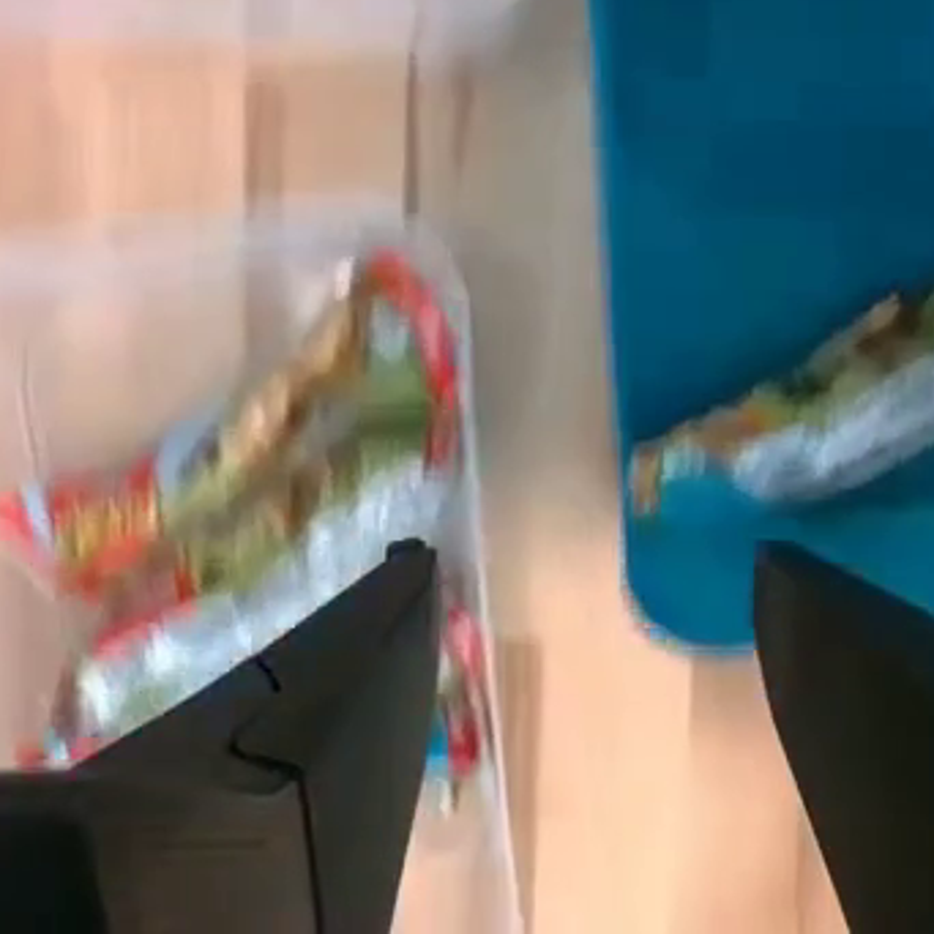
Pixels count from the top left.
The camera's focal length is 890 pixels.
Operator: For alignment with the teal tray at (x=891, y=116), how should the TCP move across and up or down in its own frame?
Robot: right: 8.7 centimetres and up: 5.4 centimetres
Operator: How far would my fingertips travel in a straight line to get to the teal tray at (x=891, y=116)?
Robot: 19.1 centimetres
